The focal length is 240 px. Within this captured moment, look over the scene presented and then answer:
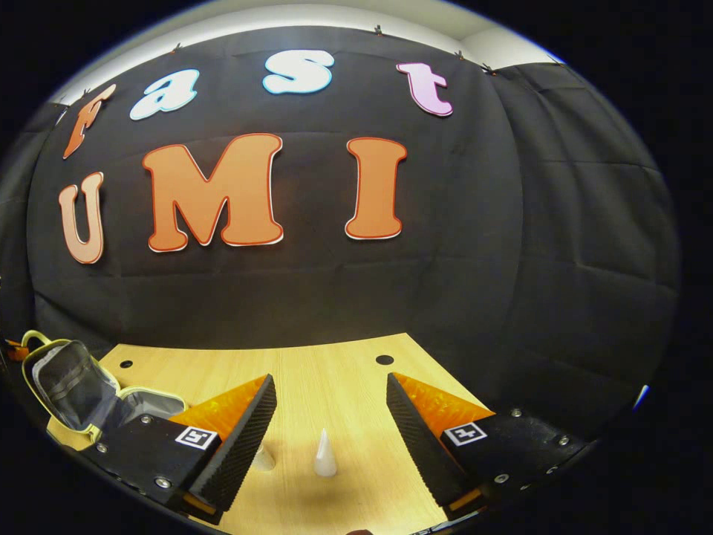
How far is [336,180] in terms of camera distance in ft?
1.82

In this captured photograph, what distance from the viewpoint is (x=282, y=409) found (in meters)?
0.43

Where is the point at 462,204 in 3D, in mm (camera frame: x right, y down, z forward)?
(344, -226, 690)

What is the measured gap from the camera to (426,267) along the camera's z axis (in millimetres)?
729

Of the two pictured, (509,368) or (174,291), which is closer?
(174,291)

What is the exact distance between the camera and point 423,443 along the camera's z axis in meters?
0.07

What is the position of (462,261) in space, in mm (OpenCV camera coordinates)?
(347, -22, 725)

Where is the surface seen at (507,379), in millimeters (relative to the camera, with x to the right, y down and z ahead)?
(579, 452, 659)

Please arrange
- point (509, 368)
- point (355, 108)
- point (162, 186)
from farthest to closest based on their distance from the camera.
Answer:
point (509, 368)
point (355, 108)
point (162, 186)

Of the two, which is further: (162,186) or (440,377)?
(440,377)

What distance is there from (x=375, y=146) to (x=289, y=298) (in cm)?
52.1

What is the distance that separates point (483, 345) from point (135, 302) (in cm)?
115.1

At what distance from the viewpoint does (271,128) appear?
1.503 feet

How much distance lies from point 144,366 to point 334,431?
62.4 cm

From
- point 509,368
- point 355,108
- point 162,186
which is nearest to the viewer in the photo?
point 162,186

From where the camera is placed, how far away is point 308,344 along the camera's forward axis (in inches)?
27.49

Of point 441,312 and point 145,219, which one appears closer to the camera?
point 145,219

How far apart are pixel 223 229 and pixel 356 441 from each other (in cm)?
60.9

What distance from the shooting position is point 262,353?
0.65m

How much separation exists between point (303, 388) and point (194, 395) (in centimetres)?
28.6

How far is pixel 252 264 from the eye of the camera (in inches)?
22.04

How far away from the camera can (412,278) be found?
0.72m

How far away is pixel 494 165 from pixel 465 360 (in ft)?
2.50
